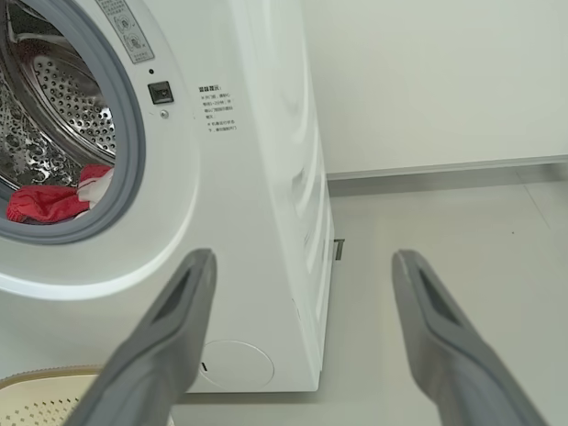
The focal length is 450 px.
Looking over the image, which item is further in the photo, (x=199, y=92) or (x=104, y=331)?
(x=104, y=331)

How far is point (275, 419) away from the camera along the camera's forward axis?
0.538m

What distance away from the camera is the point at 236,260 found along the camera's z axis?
45.1 centimetres

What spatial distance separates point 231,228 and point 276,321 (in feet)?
0.392

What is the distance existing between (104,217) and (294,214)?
19.4cm

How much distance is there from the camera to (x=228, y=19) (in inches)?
14.46

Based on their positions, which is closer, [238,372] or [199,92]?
[199,92]

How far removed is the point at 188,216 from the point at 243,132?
0.337 feet

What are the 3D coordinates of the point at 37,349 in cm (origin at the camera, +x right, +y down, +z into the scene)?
(-32.7, 18.0, 57.9)

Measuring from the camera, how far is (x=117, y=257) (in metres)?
0.477

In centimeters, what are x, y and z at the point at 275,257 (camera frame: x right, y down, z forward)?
(-0.8, 4.5, 44.3)

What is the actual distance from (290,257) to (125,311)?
0.205 m

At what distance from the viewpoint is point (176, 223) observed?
44.8 centimetres

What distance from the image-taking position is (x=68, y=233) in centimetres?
47.9

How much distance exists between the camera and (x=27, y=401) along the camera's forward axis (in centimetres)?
49.2

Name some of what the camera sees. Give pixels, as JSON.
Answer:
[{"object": "drum", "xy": [11, 112]}]

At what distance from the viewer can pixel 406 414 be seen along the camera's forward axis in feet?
1.551
